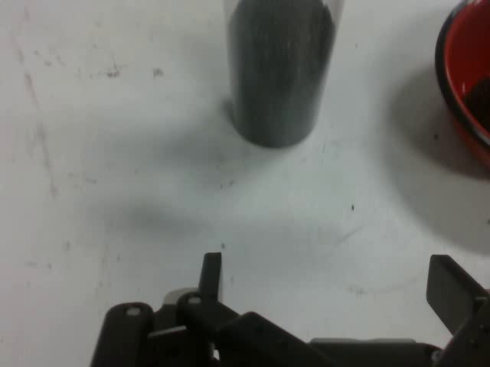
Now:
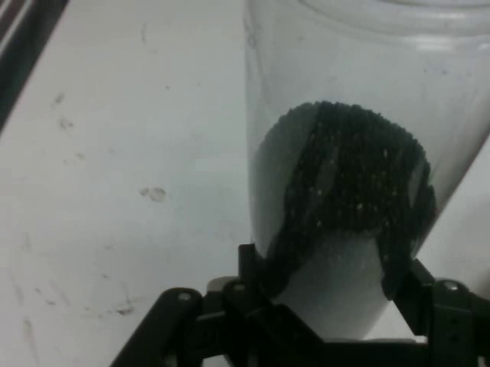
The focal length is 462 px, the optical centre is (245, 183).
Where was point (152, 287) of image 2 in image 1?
[137, 59]
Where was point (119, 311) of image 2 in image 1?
[108, 75]
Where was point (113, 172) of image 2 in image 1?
out of view
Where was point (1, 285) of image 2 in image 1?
[6, 48]
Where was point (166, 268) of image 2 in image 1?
[150, 46]
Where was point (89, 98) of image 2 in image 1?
out of view
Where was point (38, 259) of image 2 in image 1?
[37, 30]
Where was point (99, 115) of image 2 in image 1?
out of view
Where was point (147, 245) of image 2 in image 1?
[133, 26]
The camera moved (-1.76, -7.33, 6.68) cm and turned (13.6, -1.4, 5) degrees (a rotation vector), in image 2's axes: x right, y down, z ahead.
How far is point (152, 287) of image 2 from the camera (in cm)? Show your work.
Same point in image 1: (137, 59)
Lens distortion: small
Corrected for the turn = (137, 59) rotated by (-13.6, 1.4, -5) degrees = (147, 181)
Disparity in y = 181 − 287 = -106 px
Pixels from centre = 181 − 183 = -2 px
Depth = (focal length × move down − pixels from centre × move ahead) ÷ disparity = (462 × (-7.33) − (-2) × 6.68) ÷ (-106) = (-3386.46 − (-13.36)) ÷ (-106) = -3373.1 ÷ (-106) = 31.8 cm
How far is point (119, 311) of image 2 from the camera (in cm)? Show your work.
Same point in image 1: (108, 75)
Lens distortion: small
Corrected for the turn = (108, 75) rotated by (-13.6, 1.4, -5) degrees = (119, 198)
Disparity in y = 198 − 311 = -113 px
Pixels from centre = 198 − 183 = 15 px
Depth = (focal length × move down − pixels from centre × move ahead) ÷ disparity = (462 × (-7.33) − 15 × 6.68) ÷ (-113) = (-3386.46 − 100.2) ÷ (-113) = -3486.66 ÷ (-113) = 30.9 cm
